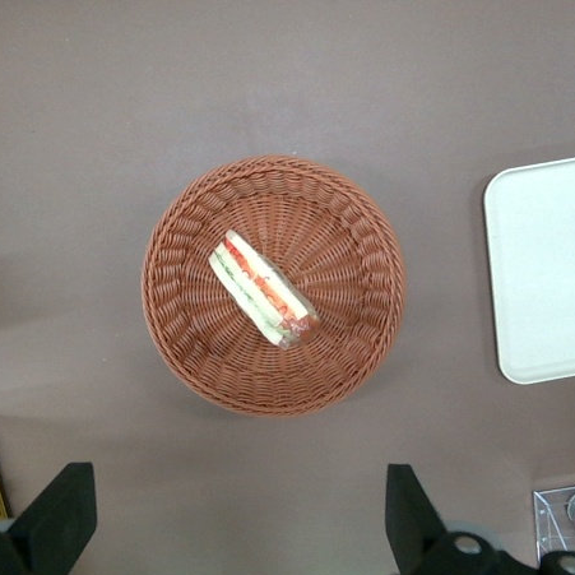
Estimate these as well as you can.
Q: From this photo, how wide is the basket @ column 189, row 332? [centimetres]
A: roughly 29 centimeters
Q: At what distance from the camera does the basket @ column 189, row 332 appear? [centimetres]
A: roughly 59 centimeters
